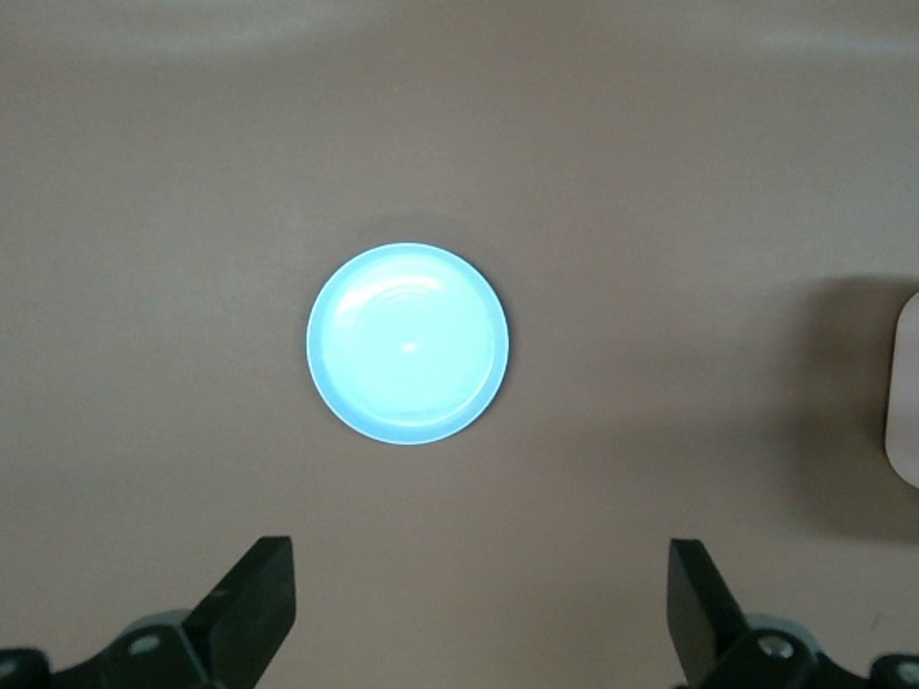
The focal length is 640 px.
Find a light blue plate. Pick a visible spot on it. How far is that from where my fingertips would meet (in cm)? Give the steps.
Where the fingertips would meet: at (480, 575), depth ≈ 16.4 cm
Light blue plate: at (407, 327), depth ≈ 59.5 cm
Forward = object depth - fingertip depth = 59.5 - 16.4 = 43.1 cm
Right of the fingertips ≈ -9.5 cm
Down from the fingertips ≈ -7.0 cm
Distance = sqrt(forward^2 + right^2 + down^2) = sqrt(43.1^2 + (-9.5)^2 + (-7.0)^2) = 44.7 cm
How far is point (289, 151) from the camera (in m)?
0.59
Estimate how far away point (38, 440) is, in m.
0.60
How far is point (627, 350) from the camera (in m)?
0.60
